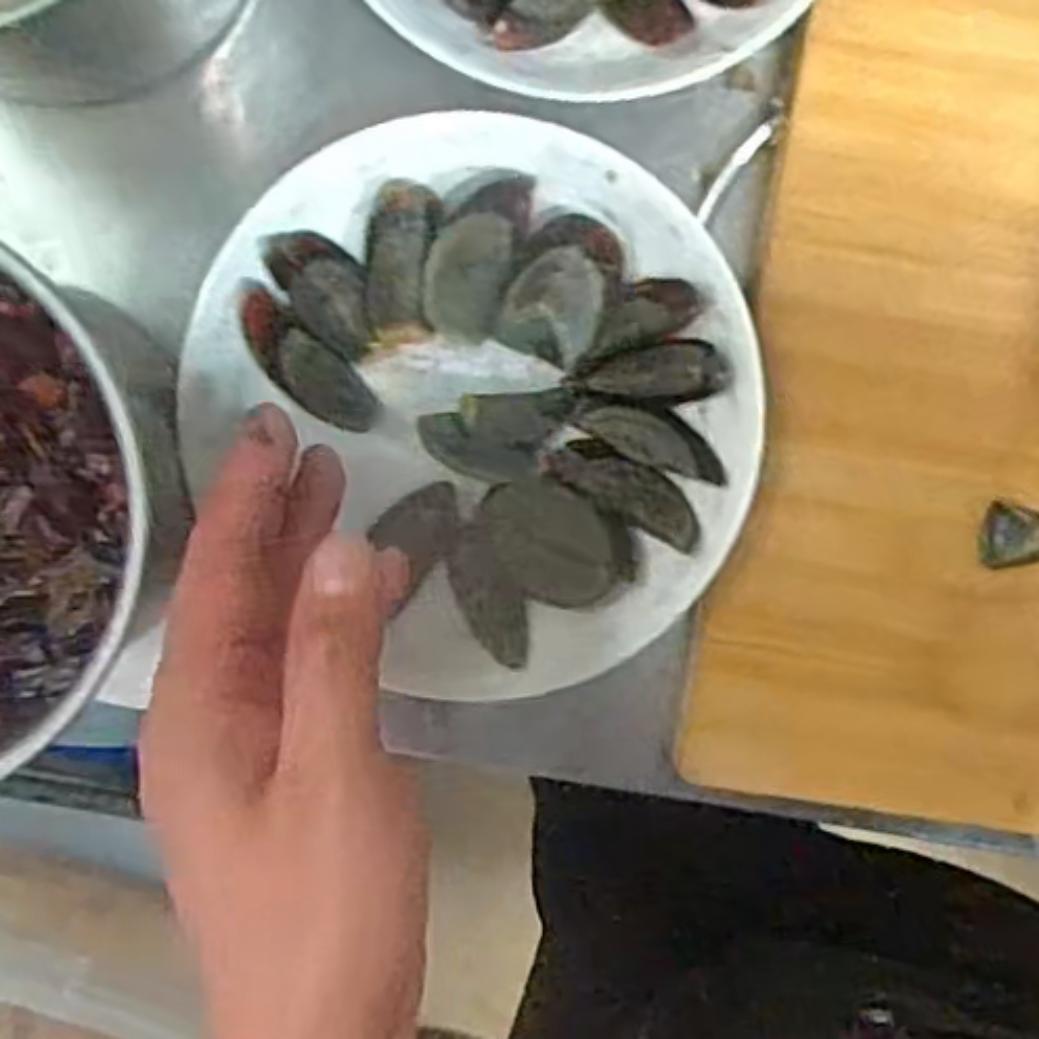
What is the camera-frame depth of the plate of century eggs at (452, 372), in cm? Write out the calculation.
Opposite edges: (178, 406), (767, 406)
Actual size across the view ≈ 18.5 cm
Size in pixels = 767 − 178 = 589 px
Focal length ≈ 1180 px
Depth = focal length × actual size / size in pixels = 1180 × 18.5 / 589 = 37.1 cm
